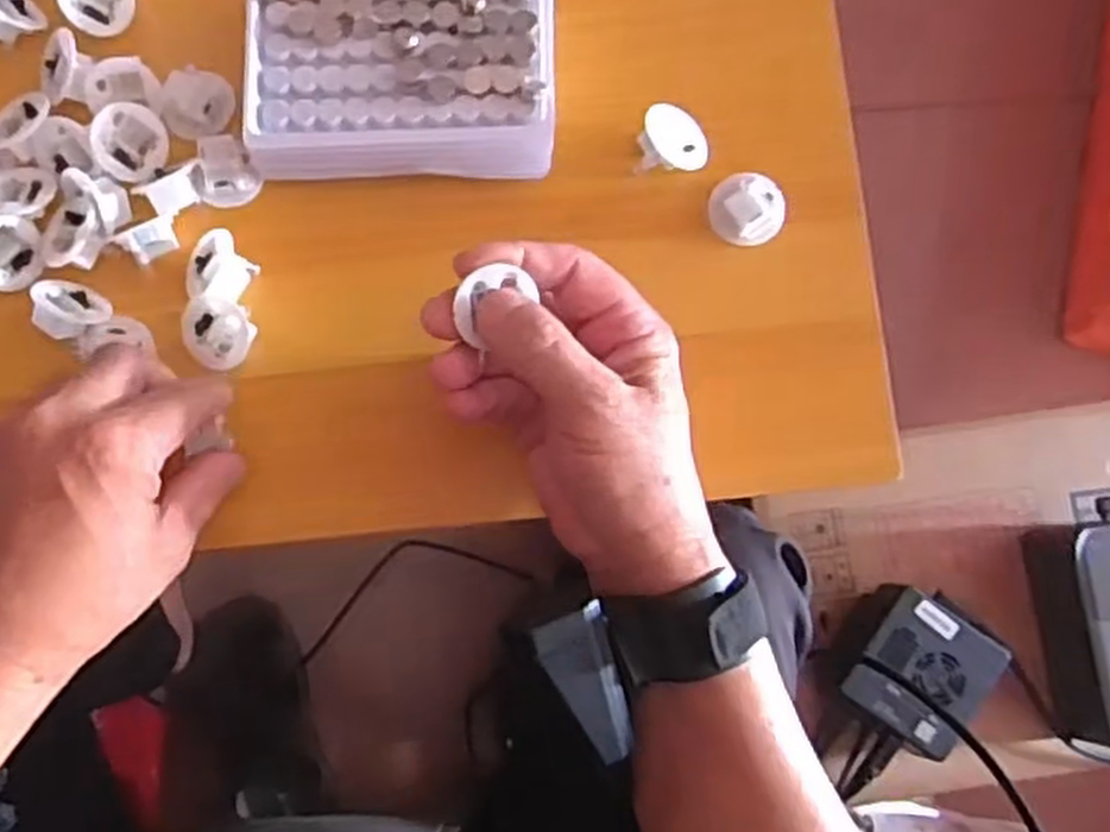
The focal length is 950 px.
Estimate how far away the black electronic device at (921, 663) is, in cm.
56.1
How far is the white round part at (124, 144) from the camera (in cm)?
43.0
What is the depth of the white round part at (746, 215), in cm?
42.9
